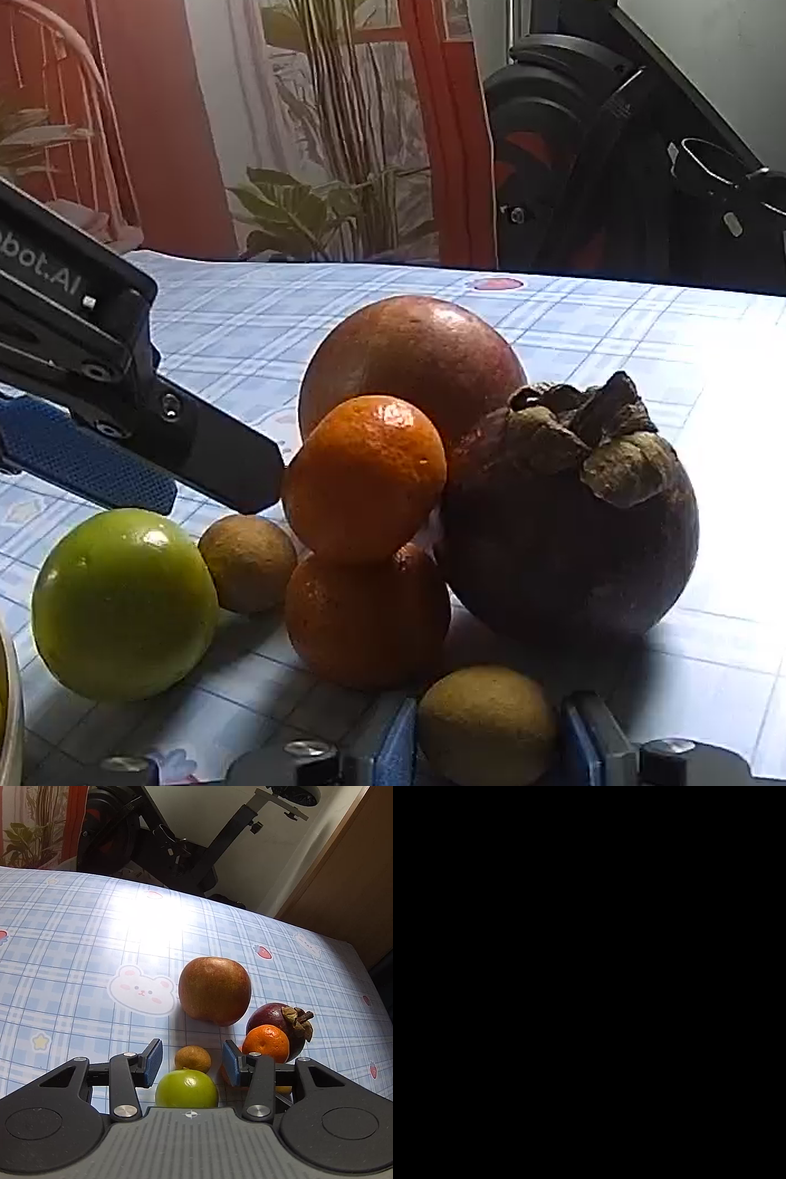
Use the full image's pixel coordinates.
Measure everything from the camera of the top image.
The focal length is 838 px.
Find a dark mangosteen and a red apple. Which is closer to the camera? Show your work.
Dark mangosteen: at (567, 541), depth ≈ 16.4 cm
Red apple: at (411, 362), depth ≈ 21.4 cm
Depths: 16.4 < 21.4
Closer to the camera: dark mangosteen
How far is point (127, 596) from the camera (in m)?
0.18
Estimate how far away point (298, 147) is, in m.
0.94
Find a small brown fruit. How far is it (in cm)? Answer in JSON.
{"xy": [489, 753], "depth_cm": 15.1}
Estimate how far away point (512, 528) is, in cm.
16.8
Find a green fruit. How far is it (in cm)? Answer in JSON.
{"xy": [123, 604], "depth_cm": 17.5}
